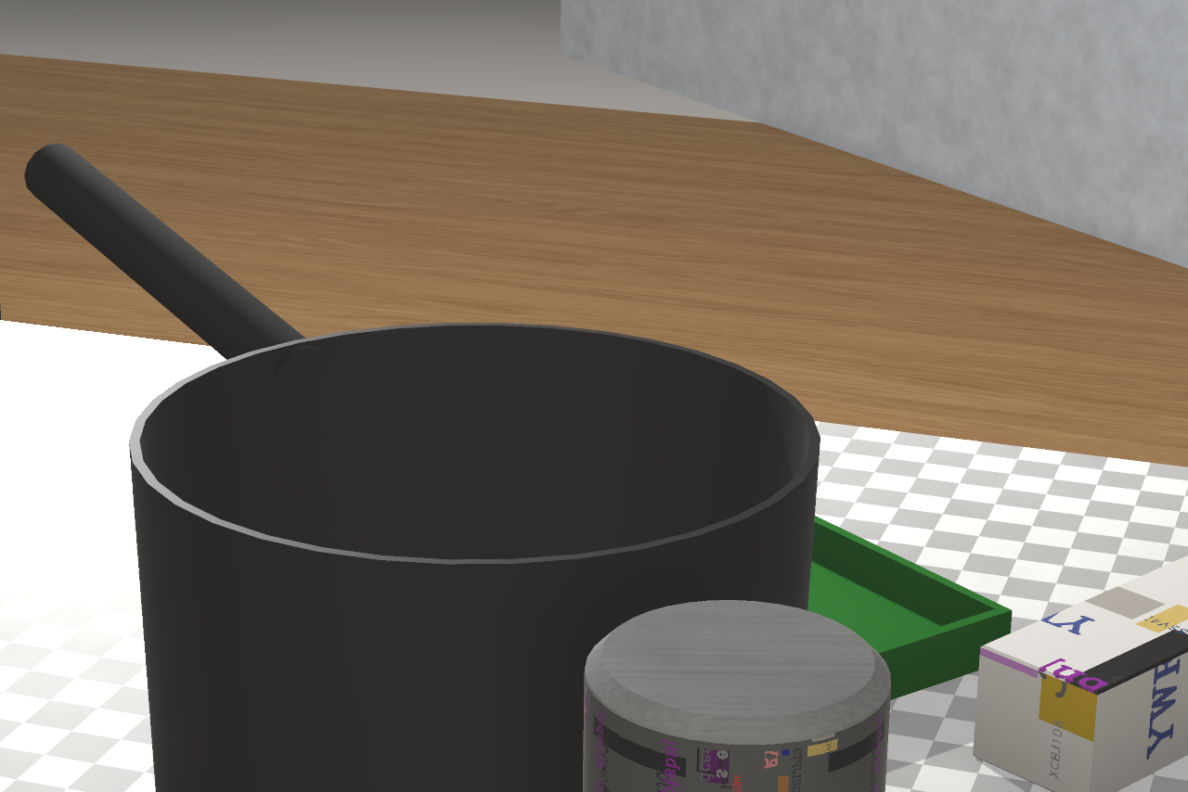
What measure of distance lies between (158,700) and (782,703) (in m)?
0.22

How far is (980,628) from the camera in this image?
2.888 feet

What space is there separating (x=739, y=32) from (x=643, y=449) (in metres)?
4.83

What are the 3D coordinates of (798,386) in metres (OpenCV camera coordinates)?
(0.312, -0.015, 4.018)

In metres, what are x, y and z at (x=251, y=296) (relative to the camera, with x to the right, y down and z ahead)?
(-0.113, -0.033, 0.869)

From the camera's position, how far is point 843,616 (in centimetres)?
91.9

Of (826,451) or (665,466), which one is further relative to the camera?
(826,451)

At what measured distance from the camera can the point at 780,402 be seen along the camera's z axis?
31.55 inches

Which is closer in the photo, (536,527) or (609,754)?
(609,754)

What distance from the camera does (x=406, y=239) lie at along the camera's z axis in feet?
15.54

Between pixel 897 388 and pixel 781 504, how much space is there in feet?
10.90

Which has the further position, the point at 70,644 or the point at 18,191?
the point at 18,191

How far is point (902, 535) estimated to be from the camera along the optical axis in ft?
3.27

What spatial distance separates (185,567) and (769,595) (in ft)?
0.53

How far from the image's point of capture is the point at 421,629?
682 mm

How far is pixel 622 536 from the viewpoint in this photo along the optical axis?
871 mm

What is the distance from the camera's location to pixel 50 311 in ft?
14.16

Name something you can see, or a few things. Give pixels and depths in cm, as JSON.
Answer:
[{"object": "pot", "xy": [421, 480], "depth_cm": 87.4}]
